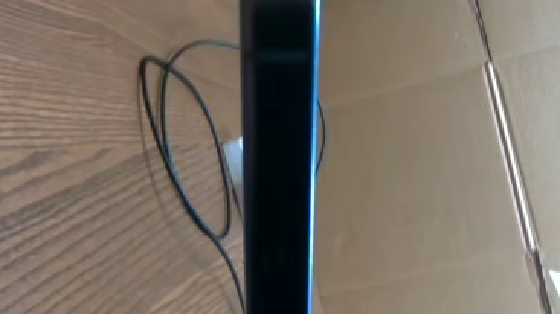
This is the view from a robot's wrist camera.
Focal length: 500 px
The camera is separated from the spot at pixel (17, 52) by 29 cm.
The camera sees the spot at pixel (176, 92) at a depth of 52 cm.
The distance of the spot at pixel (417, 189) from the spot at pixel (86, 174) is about 79 cm.
